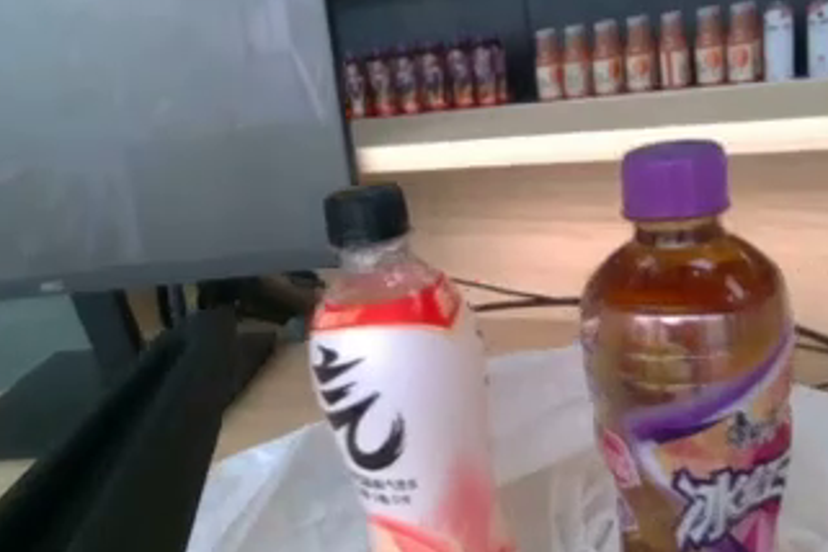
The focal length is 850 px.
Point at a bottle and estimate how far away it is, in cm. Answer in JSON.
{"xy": [684, 305], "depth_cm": 23.8}
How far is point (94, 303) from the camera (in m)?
0.669
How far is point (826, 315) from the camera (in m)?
0.599
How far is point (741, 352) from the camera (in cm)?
23.6
